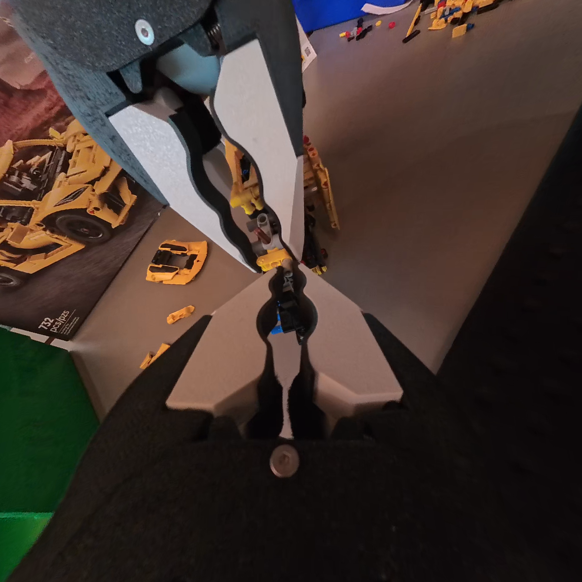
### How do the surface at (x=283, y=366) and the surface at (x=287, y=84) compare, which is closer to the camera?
Pretty sure it's the surface at (x=287, y=84).

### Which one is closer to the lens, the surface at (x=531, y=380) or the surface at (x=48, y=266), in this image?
The surface at (x=531, y=380) is nearer the lens.

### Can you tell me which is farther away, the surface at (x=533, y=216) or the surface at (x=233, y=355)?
I'd go with the surface at (x=533, y=216).

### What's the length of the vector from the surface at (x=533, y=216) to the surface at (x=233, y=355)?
Best guess: 9.4 in.

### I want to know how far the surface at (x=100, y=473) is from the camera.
It's roughly 2.0 in from the lens.

